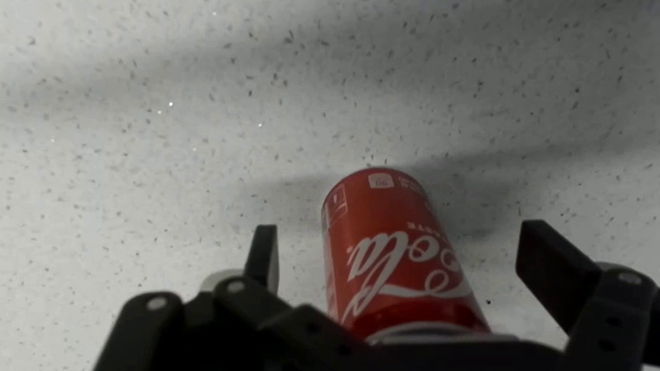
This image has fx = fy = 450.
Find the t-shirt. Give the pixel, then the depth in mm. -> I can't tell, because I don't see any t-shirt.
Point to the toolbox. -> The camera can't see the toolbox from here.
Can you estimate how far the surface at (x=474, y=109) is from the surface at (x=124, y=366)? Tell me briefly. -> approx 168 mm
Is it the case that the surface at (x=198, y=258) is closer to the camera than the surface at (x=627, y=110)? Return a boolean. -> false
